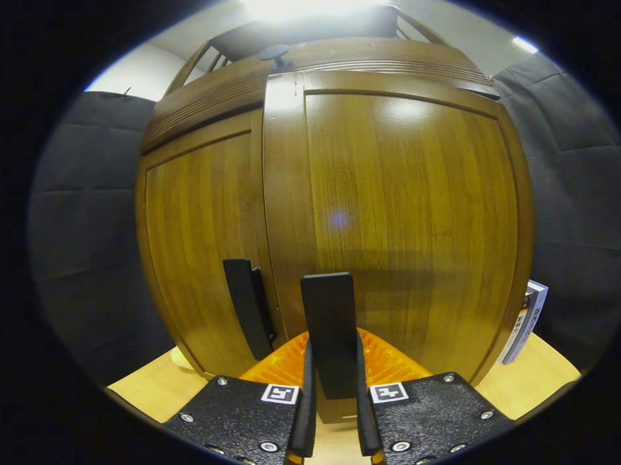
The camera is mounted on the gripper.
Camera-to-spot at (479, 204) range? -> That's 14.6 centimetres.
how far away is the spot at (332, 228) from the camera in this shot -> I'd estimate 16.6 centimetres.
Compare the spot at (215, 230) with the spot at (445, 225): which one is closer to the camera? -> The spot at (445, 225), by the look of it.
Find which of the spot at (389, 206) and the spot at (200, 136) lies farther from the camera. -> The spot at (200, 136) lies farther out.
